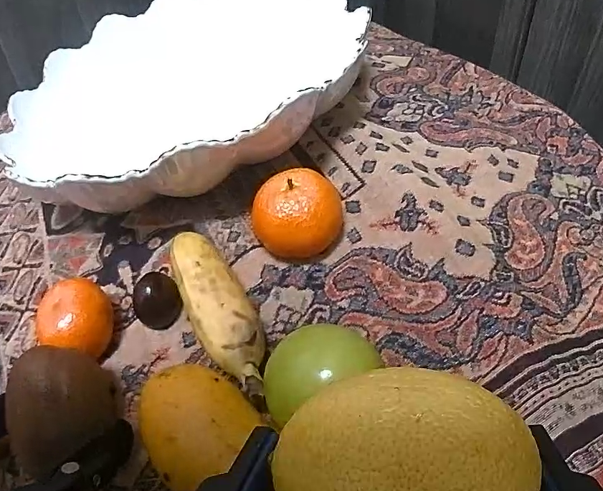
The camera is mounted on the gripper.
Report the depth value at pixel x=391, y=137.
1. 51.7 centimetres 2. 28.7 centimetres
2

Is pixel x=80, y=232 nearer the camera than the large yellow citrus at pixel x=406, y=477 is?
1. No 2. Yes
1

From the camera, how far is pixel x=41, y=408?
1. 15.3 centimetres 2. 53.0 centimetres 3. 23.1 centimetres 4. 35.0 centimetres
1

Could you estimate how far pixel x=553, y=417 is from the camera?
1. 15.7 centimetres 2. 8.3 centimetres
1

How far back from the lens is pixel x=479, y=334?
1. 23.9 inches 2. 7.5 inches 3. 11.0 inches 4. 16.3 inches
2

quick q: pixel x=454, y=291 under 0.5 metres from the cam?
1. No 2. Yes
2

